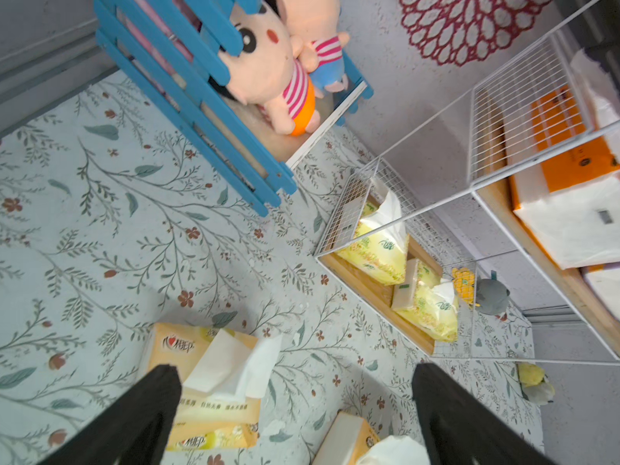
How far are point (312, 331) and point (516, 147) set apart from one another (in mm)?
305

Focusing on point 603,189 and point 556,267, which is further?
point 556,267

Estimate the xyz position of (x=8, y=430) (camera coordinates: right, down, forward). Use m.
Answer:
(-0.238, 0.147, 0.198)

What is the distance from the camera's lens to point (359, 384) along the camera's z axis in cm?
39.3

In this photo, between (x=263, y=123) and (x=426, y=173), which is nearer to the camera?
(x=263, y=123)

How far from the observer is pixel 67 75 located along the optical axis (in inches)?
12.00

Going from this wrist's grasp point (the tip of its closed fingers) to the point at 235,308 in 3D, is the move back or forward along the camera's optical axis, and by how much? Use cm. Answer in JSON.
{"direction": "forward", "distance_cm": 22.7}

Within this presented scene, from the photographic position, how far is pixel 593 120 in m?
0.18

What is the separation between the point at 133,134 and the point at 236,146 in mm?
126

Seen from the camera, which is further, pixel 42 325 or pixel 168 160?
pixel 168 160

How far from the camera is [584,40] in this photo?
1.042ft

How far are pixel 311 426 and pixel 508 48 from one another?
61.4 cm

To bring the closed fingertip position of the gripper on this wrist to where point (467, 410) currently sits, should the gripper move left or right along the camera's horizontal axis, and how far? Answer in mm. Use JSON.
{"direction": "right", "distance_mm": 44}

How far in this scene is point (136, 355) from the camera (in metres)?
0.26

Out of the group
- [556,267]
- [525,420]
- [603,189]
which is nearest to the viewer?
[603,189]

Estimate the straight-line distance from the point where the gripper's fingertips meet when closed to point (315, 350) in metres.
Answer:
0.29

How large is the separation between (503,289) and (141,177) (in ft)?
2.38

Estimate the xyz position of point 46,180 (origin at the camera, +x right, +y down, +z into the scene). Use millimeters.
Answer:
(-267, -49, 254)

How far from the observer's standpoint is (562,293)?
281 mm

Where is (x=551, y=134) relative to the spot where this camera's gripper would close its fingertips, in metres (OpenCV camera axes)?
(0.190, -0.121, 0.112)

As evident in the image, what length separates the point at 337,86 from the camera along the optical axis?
1.312 feet

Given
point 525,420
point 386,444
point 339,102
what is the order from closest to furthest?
point 386,444
point 339,102
point 525,420

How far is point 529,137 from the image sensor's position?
225 mm

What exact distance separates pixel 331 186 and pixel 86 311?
38.8 centimetres

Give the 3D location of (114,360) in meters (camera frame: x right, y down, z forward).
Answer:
(-0.188, 0.115, 0.246)

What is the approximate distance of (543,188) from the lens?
22.6 centimetres

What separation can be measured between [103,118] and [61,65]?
92 mm
